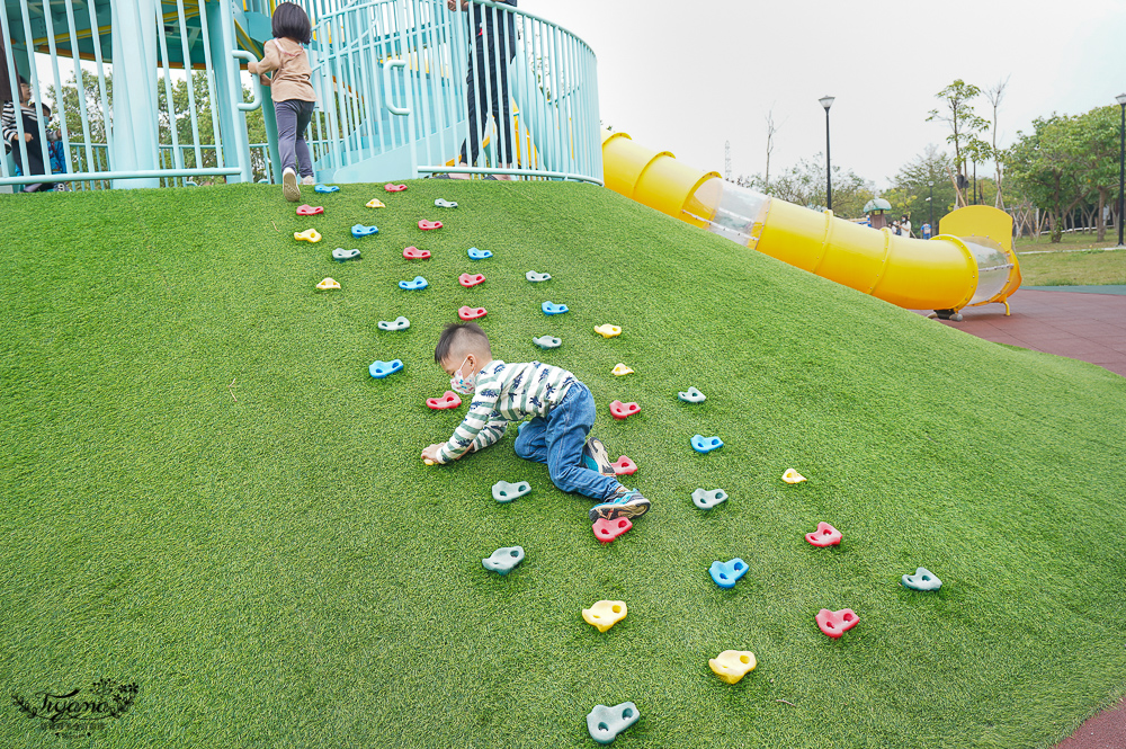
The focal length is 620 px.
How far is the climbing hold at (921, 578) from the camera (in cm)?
275.6
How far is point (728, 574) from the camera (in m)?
2.69
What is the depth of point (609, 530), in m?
2.83
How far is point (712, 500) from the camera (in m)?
3.09
